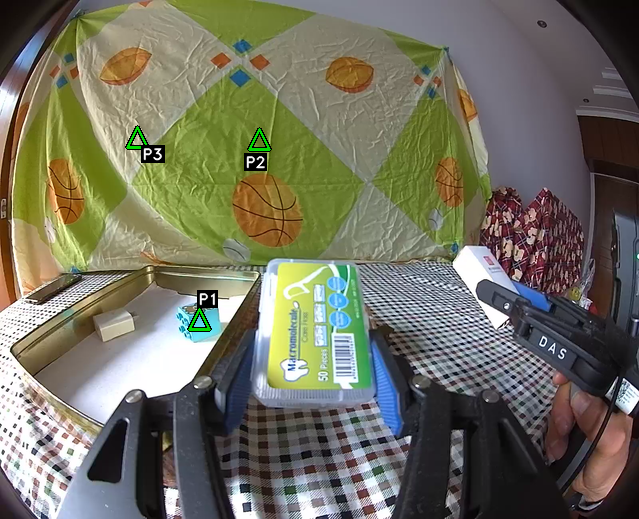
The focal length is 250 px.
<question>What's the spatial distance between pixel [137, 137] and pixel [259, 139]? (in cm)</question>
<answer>about 27.1 centimeters</answer>
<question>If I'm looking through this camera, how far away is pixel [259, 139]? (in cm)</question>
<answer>about 44.8 centimeters</answer>
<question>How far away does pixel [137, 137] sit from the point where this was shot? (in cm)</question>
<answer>about 35.4 centimeters</answer>
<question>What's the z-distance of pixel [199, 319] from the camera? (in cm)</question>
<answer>about 23.3 centimeters</answer>
